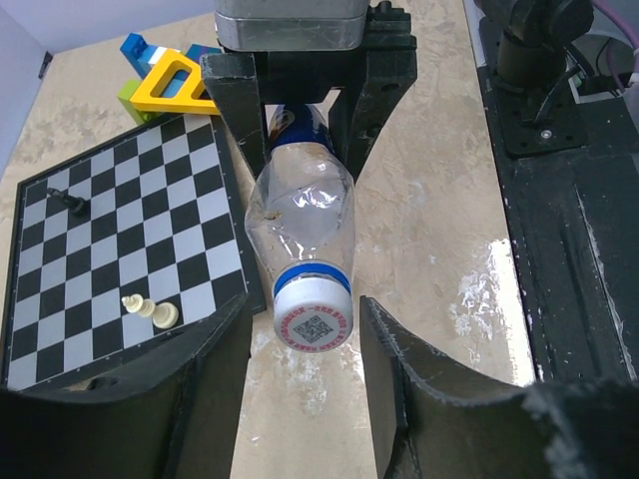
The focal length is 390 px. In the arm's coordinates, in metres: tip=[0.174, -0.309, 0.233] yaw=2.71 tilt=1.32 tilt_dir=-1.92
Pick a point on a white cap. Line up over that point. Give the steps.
White cap: at (312, 306)
Going straight down, the gripper lands at: (304, 306)
Error right in the picture ~ 0.007 m
Error up in the picture ~ -0.005 m
Picture right, in the arm's axes = (cos(yaw), sin(yaw)) = (cos(2.71), sin(2.71)) = (-0.908, 0.418)
Picture up, in the arm's axes = (-sin(yaw), cos(yaw)) = (-0.418, -0.908)
Move = error right * picture right + error up * picture up = 0.007 * (-0.908, 0.418) + (-0.005) * (-0.418, -0.908) = (-0.004, 0.007) m
Target = tip + move = (0.174, -0.309) + (-0.004, 0.007) = (0.170, -0.302) m
Length of the move = sqrt((-0.004)**2 + 0.007**2) = 0.008 m
Lined up already (within 0.02 m)? 0.008 < 0.02, so yes
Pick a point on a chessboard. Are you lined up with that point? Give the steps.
Chessboard: at (158, 235)
Going straight down, the gripper lands at: (304, 306)
Error right in the picture ~ -0.245 m
Error up in the picture ~ 0.162 m
Picture right, in the arm's axes = (cos(yaw), sin(yaw)) = (cos(2.71), sin(2.71)) = (-0.908, 0.418)
Picture up, in the arm's axes = (-sin(yaw), cos(yaw)) = (-0.418, -0.908)
Move = error right * picture right + error up * picture up = -0.245 * (-0.908, 0.418) + 0.162 * (-0.418, -0.908) = (0.155, -0.250) m
Target = tip + move = (0.174, -0.309) + (0.155, -0.250) = (0.329, -0.559) m
Length of the move = sqrt(0.155**2 + (-0.250)**2) = 0.294 m
Lined up (within 0.02 m)? 0.294 >= 0.02, so no
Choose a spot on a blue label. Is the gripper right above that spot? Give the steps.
Blue label: at (296, 124)
Going straight down, the gripper lands at: (304, 306)
Error right in the picture ~ -0.013 m
Error up in the picture ~ 0.110 m
Picture right, in the arm's axes = (cos(yaw), sin(yaw)) = (cos(2.71), sin(2.71)) = (-0.908, 0.418)
Picture up, in the arm's axes = (-sin(yaw), cos(yaw)) = (-0.418, -0.908)
Move = error right * picture right + error up * picture up = -0.013 * (-0.908, 0.418) + 0.110 * (-0.418, -0.908) = (-0.034, -0.105) m
Target = tip + move = (0.174, -0.309) + (-0.034, -0.105) = (0.140, -0.414) m
Length of the move = sqrt((-0.034)**2 + (-0.105)**2) = 0.110 m
Lined up (within 0.02 m)? 0.110 >= 0.02, so no
